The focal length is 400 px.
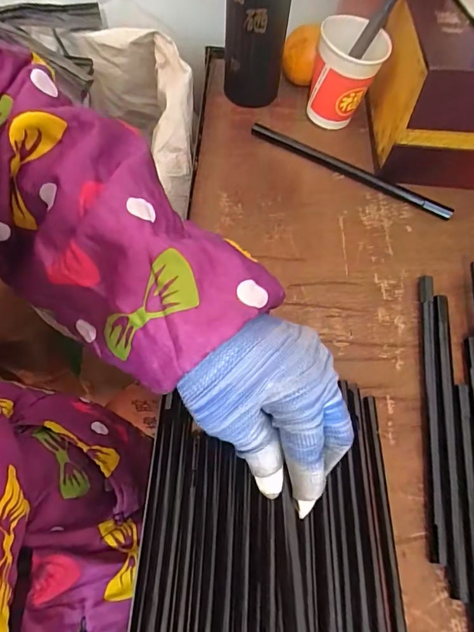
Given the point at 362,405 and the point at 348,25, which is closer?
the point at 362,405

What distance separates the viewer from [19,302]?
450 mm

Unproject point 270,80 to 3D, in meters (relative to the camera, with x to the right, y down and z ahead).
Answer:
(0.041, -0.288, 0.483)

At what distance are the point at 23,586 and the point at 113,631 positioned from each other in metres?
0.074

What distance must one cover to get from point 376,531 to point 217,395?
0.180 metres

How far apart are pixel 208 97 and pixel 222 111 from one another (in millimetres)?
34

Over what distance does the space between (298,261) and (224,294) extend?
0.659ft

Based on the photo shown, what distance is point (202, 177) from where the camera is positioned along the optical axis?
0.419 m

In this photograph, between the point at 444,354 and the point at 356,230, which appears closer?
the point at 444,354

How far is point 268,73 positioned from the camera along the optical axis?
47.0 centimetres

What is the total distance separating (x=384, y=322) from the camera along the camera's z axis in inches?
13.89

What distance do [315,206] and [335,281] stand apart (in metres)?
0.091

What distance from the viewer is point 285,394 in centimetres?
18.1

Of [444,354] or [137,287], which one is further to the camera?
[444,354]

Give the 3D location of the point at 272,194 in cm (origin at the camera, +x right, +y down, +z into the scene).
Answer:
(3.6, -12.5, 40.8)

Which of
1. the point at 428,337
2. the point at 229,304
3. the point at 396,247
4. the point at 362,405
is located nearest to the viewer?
the point at 229,304

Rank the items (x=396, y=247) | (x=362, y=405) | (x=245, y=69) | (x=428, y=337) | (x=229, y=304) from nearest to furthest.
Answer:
(x=229, y=304), (x=362, y=405), (x=428, y=337), (x=396, y=247), (x=245, y=69)

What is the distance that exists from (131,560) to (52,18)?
21.90 inches

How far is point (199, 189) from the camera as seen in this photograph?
413mm

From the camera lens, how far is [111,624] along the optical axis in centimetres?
28.1

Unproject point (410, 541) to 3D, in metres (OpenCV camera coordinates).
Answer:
(0.121, 0.158, 0.276)

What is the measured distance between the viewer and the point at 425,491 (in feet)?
0.954

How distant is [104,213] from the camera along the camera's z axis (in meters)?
0.197
